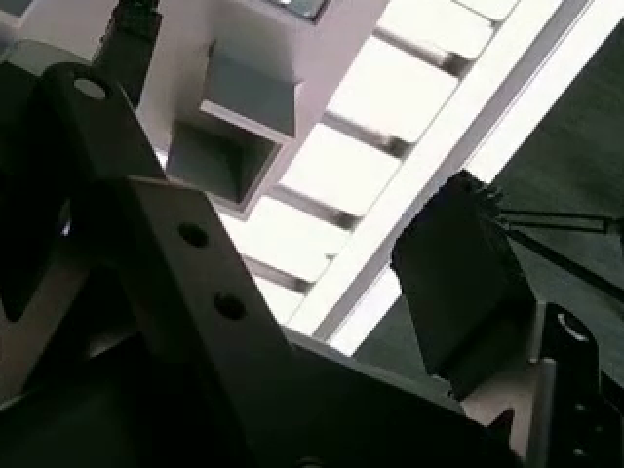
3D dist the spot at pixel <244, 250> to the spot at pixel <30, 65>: 22.5 centimeters
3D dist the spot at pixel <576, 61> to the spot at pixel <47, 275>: 24.0 centimeters
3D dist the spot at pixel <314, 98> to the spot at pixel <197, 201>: 19.9 centimeters
